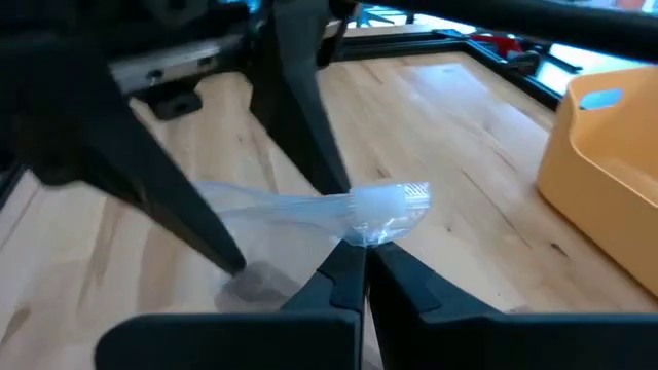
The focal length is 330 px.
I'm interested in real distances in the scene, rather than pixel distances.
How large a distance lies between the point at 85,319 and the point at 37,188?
194mm

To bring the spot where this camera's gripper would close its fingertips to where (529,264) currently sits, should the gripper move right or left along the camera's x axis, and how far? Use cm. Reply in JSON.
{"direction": "right", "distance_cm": 16.9}

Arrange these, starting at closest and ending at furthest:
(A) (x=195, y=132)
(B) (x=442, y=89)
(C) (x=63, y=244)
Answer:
(C) (x=63, y=244) < (A) (x=195, y=132) < (B) (x=442, y=89)

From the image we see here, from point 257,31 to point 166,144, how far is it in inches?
13.52

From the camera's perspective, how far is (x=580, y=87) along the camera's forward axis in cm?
33.5

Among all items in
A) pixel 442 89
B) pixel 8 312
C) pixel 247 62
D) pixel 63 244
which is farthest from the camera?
pixel 442 89

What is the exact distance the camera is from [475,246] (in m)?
0.320

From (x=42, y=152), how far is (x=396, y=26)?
0.784 meters

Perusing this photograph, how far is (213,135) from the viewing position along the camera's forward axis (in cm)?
44.4

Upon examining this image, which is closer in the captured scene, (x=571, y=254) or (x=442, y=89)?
(x=571, y=254)

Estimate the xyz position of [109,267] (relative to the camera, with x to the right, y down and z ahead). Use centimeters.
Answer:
(-19.8, 7.1, 28.9)

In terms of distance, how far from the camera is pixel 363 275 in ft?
0.246

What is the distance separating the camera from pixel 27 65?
0.082 metres

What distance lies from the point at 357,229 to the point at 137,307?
245 mm

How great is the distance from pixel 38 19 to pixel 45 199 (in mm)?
343

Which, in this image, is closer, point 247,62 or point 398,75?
point 247,62

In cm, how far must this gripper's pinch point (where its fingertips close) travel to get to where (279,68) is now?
7.5

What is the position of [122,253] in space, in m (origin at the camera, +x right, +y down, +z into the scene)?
(-0.193, 0.060, 0.300)

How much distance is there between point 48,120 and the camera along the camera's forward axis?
9.2 cm

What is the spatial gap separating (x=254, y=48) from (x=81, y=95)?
70 mm

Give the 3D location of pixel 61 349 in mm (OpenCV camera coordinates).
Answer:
(-197, 117, 238)

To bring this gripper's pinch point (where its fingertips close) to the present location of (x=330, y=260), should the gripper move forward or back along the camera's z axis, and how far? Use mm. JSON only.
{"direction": "back", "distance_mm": 28}

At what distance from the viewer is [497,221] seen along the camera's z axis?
0.345 meters

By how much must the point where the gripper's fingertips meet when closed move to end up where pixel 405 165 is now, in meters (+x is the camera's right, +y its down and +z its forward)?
(0.075, -0.044, 0.299)

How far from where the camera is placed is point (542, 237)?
330 millimetres

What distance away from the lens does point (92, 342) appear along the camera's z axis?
24.2 cm

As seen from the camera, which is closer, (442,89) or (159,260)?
(159,260)
